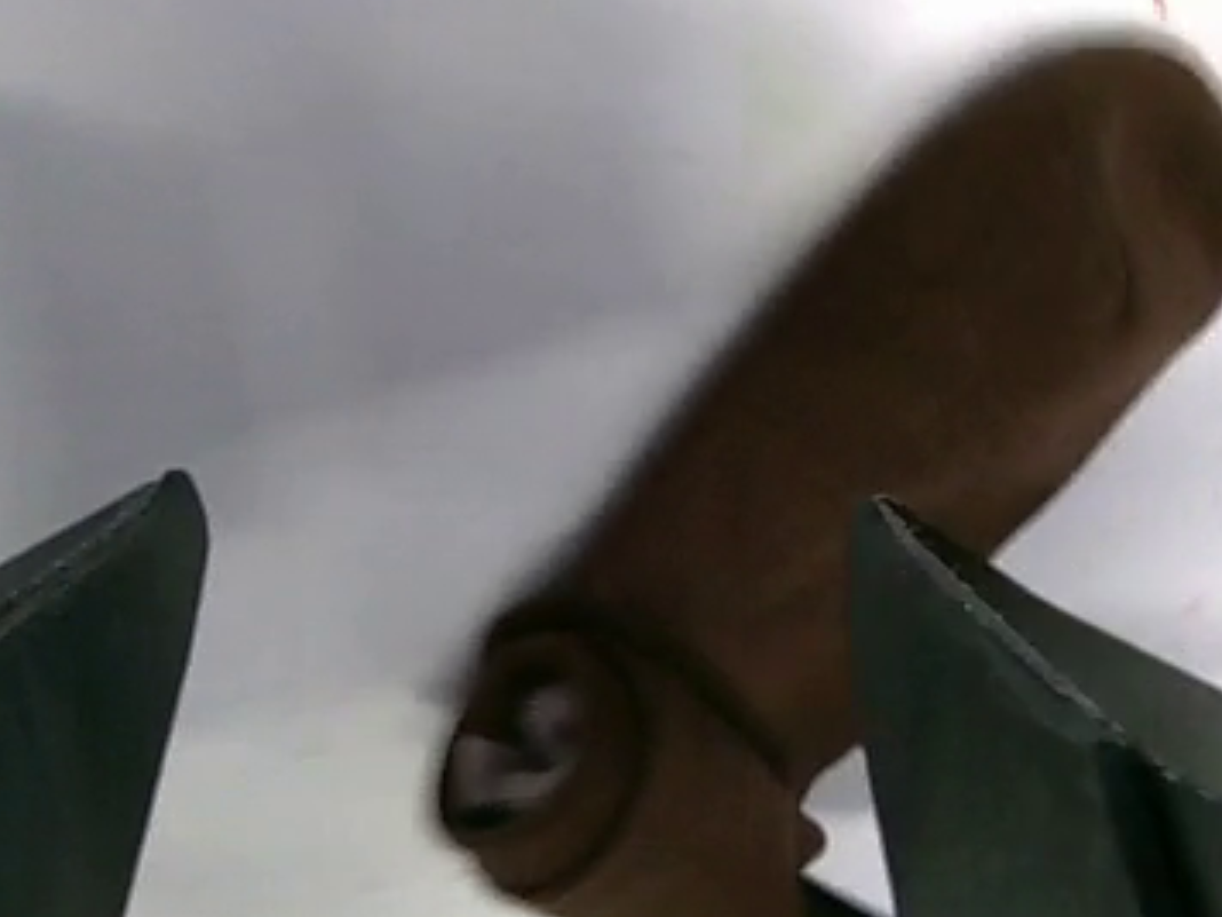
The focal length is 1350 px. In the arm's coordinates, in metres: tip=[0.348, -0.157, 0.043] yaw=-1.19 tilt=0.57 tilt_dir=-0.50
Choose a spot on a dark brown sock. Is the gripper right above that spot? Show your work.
Dark brown sock: at (945, 358)
Spot straight below the gripper: (419, 381)
Error right in the image ≈ 0.081 m
Error up in the image ≈ -0.012 m
Image right, in the arm's axes = (cos(yaw), sin(yaw)) = (cos(-1.19), sin(-1.19)) = (0.372, -0.928)
Image up, in the arm's axes = (-sin(yaw), cos(yaw)) = (0.928, 0.372)
Move = error right × image right + error up × image up = 0.081 × (0.372, -0.928) + (-0.012) × (0.928, 0.372) = (0.019, -0.080) m
Target = tip + move = (0.348, -0.157) + (0.019, -0.080) = (0.367, -0.237) m
Length of the move = √(0.019² + (-0.080)²) = 0.082 m
Lined up (within 0.02 m)? 0.082 ≥ 0.02, so no
